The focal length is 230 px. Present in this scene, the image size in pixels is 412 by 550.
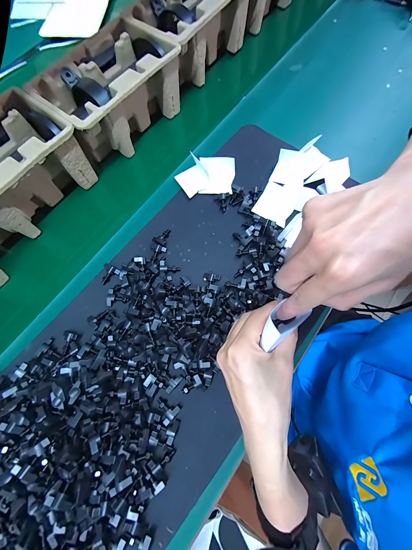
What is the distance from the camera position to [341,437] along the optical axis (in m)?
0.222

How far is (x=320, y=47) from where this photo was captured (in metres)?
0.507

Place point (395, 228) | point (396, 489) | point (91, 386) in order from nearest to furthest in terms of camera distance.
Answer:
point (395, 228) → point (396, 489) → point (91, 386)

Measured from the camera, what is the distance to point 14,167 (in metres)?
0.310

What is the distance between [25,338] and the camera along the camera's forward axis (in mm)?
341

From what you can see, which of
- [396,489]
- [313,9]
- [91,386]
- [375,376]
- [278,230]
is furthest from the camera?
[313,9]

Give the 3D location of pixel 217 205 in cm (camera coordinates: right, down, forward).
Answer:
(2.0, -11.9, 39.0)

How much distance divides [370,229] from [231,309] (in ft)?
0.667

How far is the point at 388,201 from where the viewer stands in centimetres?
13.9

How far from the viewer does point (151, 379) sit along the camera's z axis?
0.301 metres

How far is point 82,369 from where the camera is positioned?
288 millimetres

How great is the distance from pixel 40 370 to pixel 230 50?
0.721 metres

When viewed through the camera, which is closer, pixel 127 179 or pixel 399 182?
pixel 399 182

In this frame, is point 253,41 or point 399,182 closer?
point 399,182

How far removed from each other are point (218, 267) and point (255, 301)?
0.267ft

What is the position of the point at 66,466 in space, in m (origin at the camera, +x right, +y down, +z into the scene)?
(-0.147, 0.201, 0.240)

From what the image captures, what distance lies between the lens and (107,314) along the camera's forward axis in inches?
13.10

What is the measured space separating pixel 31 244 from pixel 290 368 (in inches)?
17.71

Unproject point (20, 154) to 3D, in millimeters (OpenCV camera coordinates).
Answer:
(-259, -168, 318)

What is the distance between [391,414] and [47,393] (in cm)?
35.9

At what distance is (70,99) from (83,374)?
44.3cm

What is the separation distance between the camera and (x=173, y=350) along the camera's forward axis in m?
0.297

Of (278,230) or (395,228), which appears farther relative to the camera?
(278,230)
